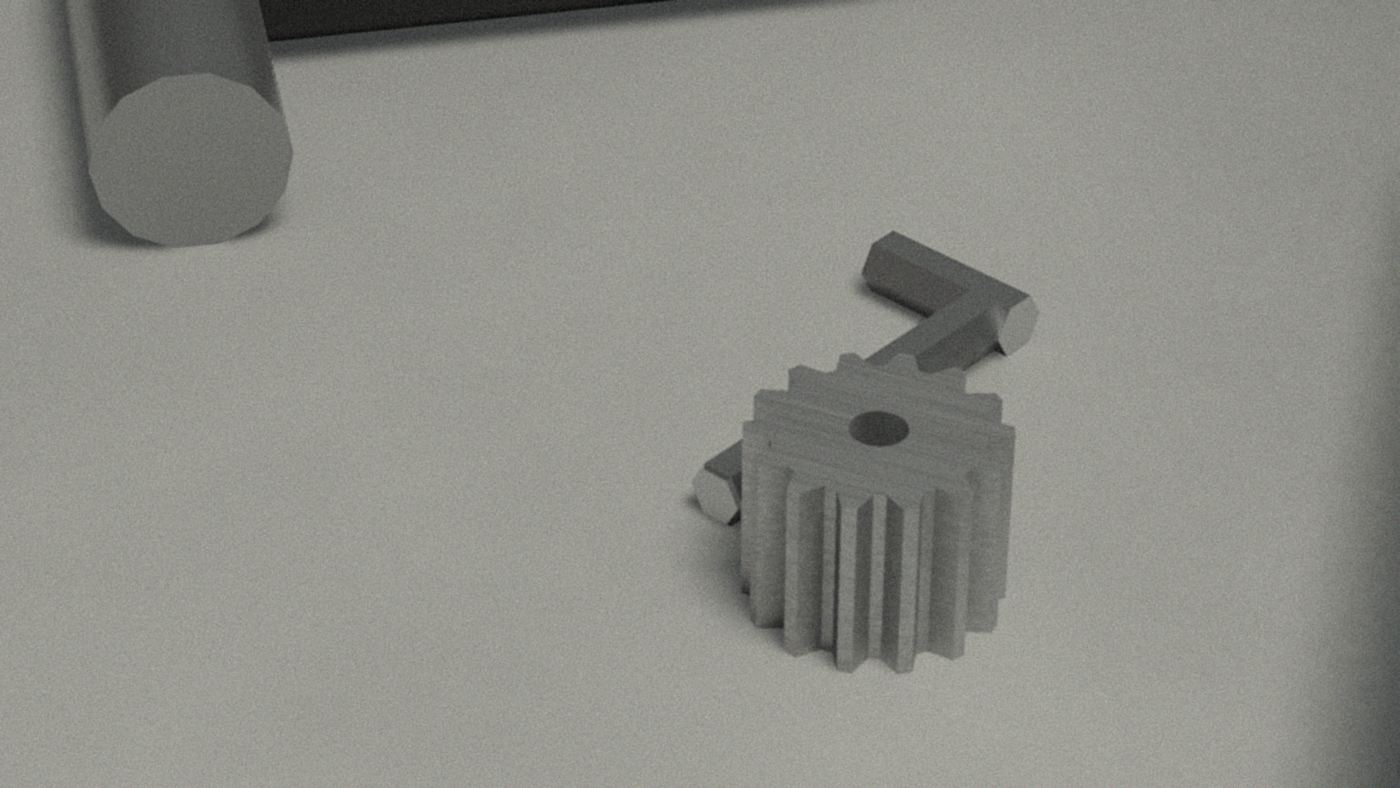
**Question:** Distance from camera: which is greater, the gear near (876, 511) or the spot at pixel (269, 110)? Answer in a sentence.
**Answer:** Checking the gear near (876, 511) against the spot at pixel (269, 110), the farther from the camera turns out to be the spot at pixel (269, 110).

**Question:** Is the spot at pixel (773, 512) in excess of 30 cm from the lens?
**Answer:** yes

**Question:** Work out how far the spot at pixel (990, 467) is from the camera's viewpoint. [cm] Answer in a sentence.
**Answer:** Seen from the camera, the spot at pixel (990, 467) lies at a depth of 39.9 cm.

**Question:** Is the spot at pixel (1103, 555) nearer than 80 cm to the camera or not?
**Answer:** yes

